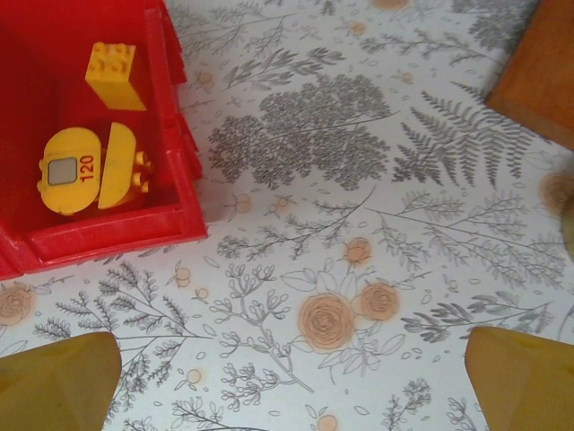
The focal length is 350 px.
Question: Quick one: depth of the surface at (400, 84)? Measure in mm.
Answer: Around 303 millimeters.

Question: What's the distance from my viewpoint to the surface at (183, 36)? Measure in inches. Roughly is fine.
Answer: The depth is 12 inches.

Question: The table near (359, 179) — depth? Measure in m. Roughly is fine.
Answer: That's 0.28 meters.

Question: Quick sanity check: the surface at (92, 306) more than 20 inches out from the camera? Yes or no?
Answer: No

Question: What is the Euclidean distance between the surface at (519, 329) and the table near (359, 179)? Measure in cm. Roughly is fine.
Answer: About 16 centimeters apart.

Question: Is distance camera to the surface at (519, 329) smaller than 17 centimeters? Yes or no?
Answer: No

